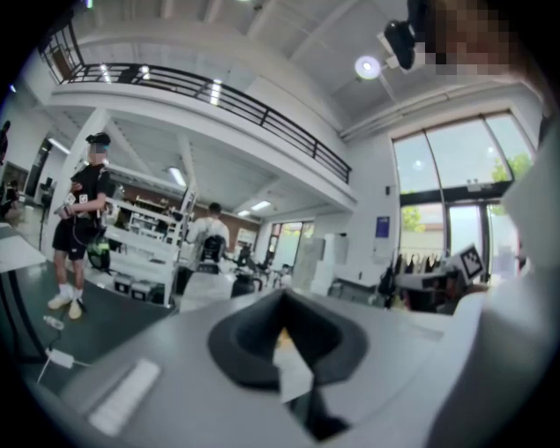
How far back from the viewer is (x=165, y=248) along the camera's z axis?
53.89 inches

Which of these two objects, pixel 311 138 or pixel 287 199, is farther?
pixel 287 199

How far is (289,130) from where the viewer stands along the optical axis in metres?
2.433

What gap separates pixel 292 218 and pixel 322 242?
7.149ft

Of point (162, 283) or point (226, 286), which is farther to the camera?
point (162, 283)

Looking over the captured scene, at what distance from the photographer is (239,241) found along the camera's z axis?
6104mm

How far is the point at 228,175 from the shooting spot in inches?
123.33

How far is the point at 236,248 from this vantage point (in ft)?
20.161

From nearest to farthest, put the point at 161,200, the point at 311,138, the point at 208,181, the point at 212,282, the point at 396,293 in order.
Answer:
the point at 212,282 → the point at 396,293 → the point at 311,138 → the point at 208,181 → the point at 161,200

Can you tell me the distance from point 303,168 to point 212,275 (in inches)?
84.12

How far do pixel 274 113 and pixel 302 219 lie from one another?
330.3 centimetres

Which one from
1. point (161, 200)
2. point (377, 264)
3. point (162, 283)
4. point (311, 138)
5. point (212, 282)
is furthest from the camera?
point (161, 200)

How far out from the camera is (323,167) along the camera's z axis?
2.372 m

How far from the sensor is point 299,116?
2703 mm

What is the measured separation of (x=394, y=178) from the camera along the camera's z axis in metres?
2.318

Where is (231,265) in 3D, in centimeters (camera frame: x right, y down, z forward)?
(-218.8, 188.9, 562.8)

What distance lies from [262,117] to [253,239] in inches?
203.94

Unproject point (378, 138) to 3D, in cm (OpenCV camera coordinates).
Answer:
(270.7, -235.7, 277.9)

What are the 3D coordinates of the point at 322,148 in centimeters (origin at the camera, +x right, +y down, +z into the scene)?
(105.1, -188.8, 297.1)

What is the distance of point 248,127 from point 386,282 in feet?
11.250

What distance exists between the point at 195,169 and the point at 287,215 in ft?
12.084

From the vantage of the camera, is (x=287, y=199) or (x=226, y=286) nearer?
(x=226, y=286)

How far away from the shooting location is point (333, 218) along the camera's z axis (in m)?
3.560
